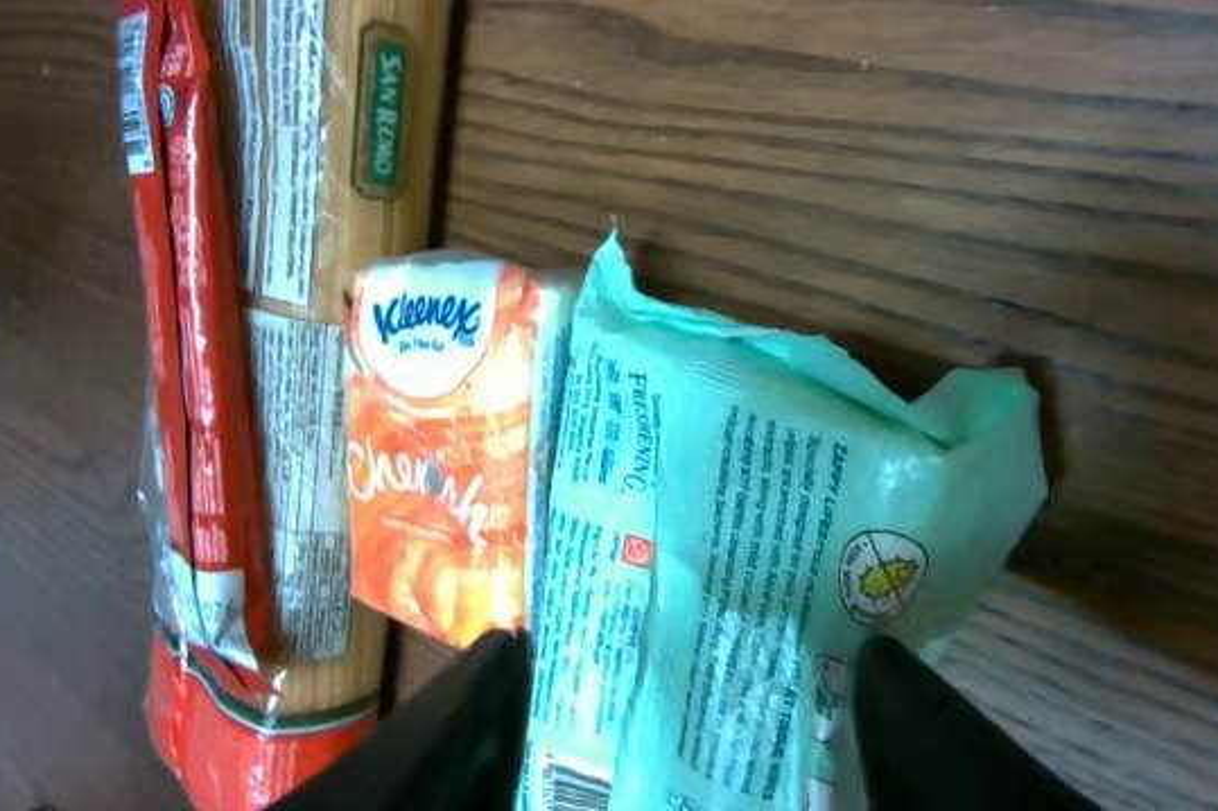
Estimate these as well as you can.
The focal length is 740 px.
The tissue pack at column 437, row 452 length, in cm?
7.6
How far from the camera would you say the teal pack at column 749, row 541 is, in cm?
10.0
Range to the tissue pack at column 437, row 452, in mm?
136
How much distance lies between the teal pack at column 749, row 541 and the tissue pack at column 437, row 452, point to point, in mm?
66
